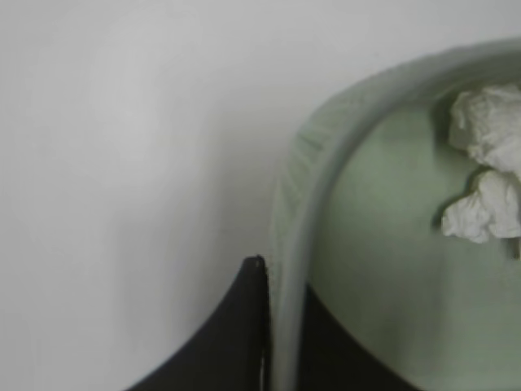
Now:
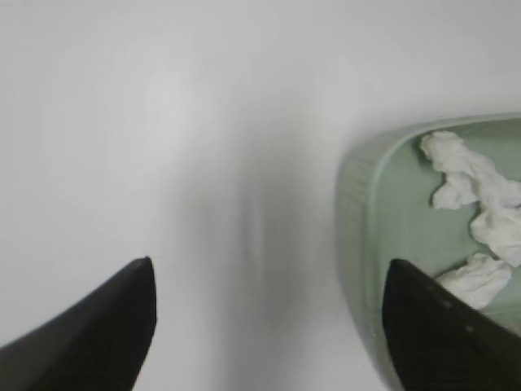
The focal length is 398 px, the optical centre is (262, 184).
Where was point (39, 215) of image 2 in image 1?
out of view
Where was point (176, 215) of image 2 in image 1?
out of view
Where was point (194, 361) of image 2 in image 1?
out of view
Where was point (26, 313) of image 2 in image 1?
out of view
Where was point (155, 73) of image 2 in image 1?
out of view
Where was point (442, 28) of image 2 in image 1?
out of view
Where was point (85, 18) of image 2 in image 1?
out of view
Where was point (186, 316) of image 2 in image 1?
out of view
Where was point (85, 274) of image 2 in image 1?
out of view
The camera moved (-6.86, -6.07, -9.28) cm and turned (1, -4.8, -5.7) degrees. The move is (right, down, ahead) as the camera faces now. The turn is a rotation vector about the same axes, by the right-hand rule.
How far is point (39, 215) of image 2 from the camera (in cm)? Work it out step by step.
Match in image 1: out of view, so can't triangulate
Depth by eye ≈ 27.3 cm
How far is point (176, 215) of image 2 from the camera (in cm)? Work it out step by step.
Match in image 1: out of view, so can't triangulate
Depth by eye ≈ 27.2 cm
